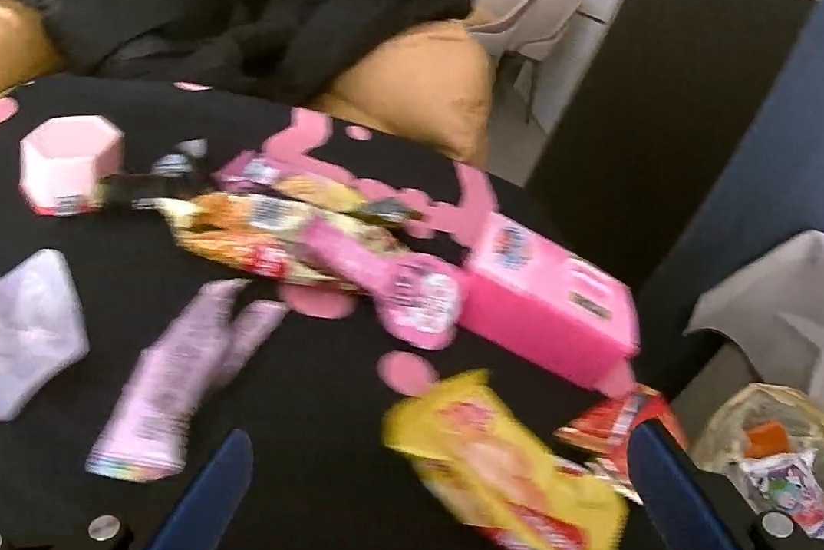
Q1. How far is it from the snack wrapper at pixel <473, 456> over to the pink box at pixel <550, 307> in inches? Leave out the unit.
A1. 3.9

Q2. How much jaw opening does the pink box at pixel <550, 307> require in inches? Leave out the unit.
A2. 2.8

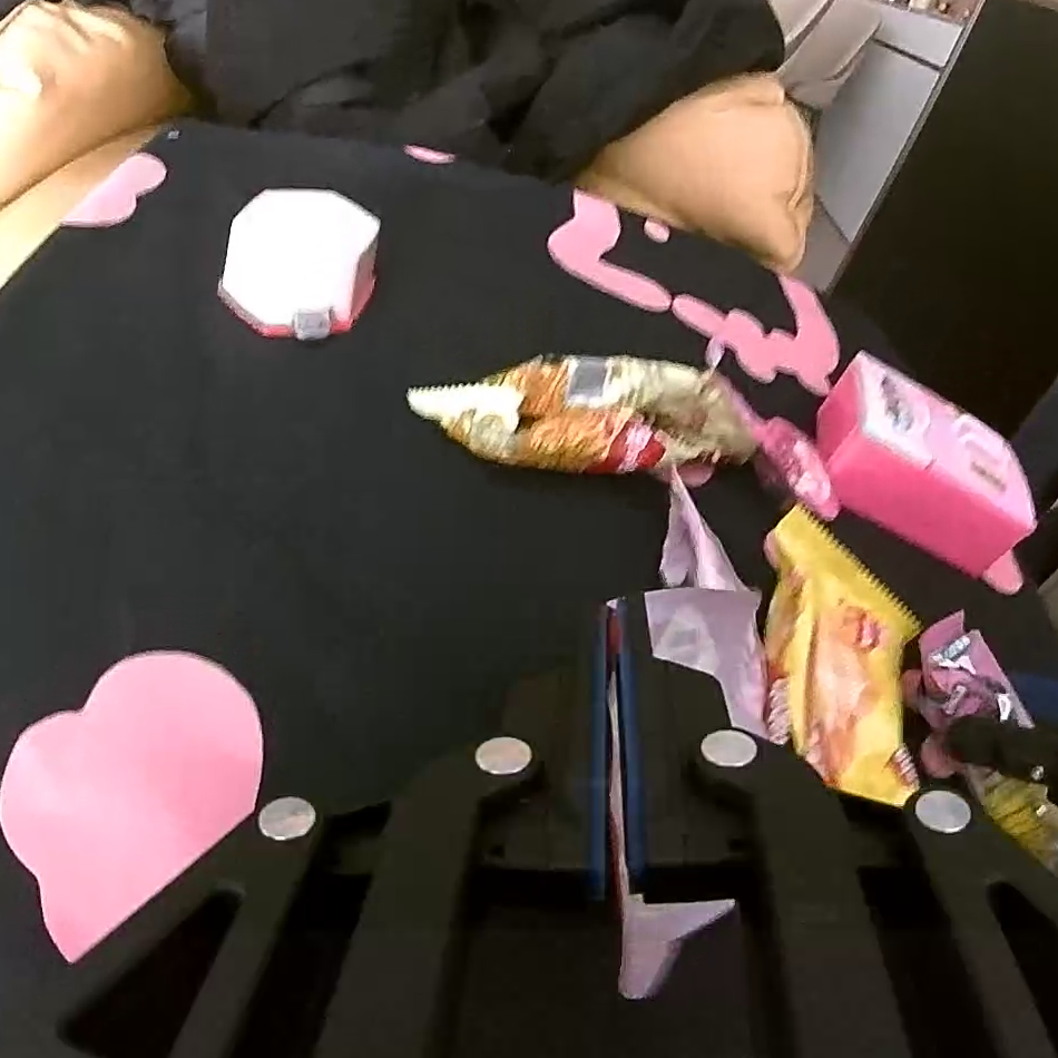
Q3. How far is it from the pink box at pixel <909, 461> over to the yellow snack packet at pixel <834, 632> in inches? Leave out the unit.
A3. 3.9

